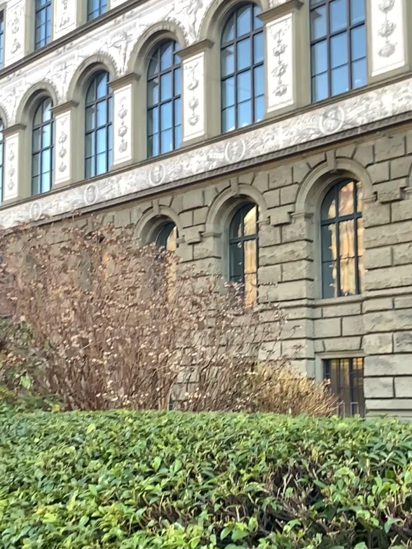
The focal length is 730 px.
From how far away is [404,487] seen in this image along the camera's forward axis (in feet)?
8.86

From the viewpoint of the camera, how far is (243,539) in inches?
109

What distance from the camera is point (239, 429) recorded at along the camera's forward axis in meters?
3.96

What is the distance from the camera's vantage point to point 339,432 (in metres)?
3.63

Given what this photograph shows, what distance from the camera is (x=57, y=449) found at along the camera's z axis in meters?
4.12

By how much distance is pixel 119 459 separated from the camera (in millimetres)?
3861

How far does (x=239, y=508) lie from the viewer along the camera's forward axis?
3.01 m
